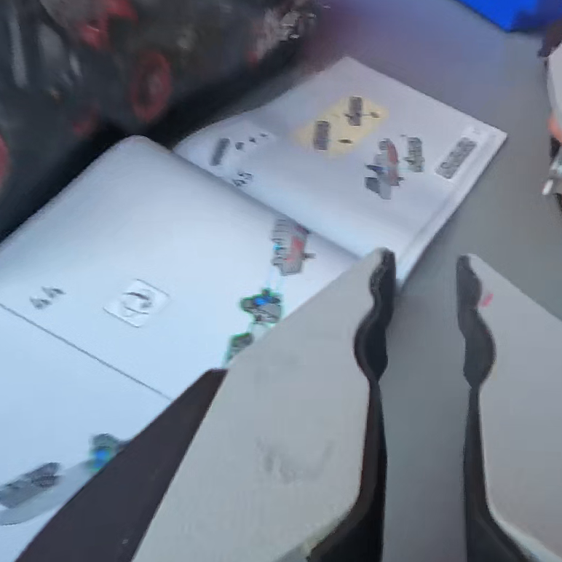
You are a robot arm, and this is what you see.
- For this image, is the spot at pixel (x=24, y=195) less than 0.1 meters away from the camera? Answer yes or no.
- no
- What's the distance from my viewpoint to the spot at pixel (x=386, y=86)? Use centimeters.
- 40.9 centimeters
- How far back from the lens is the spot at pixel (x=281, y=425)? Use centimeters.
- 8.6 centimeters
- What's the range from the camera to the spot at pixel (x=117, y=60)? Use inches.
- 10.1 inches
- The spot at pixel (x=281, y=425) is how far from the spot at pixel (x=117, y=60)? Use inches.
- 8.2 inches
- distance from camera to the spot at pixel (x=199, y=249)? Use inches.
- 9.5 inches
